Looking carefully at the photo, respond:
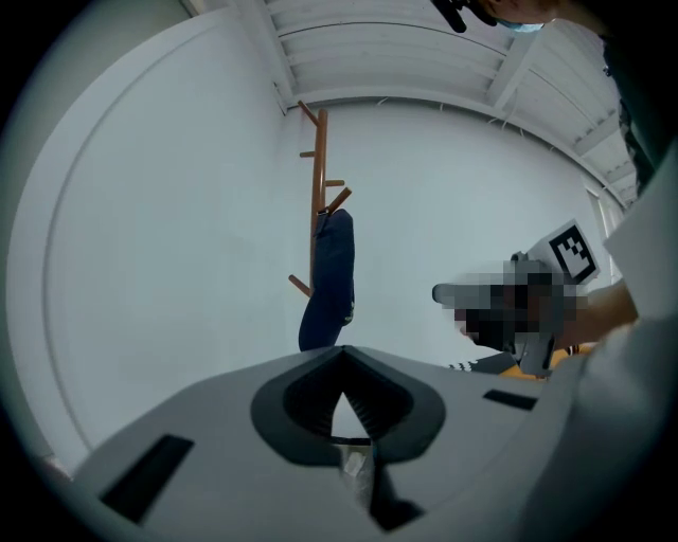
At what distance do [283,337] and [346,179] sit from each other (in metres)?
1.011

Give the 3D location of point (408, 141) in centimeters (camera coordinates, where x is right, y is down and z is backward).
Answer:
(44.4, -85.0, -82.6)

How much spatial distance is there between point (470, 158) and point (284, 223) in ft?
4.408

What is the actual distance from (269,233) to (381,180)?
71.2 cm

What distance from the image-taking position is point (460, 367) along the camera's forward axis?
0.714 metres

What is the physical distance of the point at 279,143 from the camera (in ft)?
2.859

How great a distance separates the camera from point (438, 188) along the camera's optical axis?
0.802m

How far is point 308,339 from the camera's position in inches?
9.05

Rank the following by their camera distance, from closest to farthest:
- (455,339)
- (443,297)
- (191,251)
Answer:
1. (443,297)
2. (191,251)
3. (455,339)

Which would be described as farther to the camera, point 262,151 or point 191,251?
point 262,151

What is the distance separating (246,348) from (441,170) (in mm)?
1452

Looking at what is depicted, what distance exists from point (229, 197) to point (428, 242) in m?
0.996

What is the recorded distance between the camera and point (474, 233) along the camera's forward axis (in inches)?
30.54

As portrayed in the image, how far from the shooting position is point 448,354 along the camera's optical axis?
76.8 centimetres

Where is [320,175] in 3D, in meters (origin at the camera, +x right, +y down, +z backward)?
(-0.046, -0.226, -0.340)

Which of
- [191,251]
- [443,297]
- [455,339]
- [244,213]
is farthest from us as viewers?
[455,339]

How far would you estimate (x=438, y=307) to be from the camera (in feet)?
2.585

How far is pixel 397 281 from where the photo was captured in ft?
2.678

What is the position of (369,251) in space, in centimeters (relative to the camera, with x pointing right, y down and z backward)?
(15.4, -10.5, -83.6)

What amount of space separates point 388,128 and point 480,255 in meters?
1.014

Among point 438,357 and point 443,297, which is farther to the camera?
point 438,357

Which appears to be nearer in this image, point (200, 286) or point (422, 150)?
point (200, 286)

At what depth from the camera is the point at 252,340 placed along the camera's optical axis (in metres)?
0.672
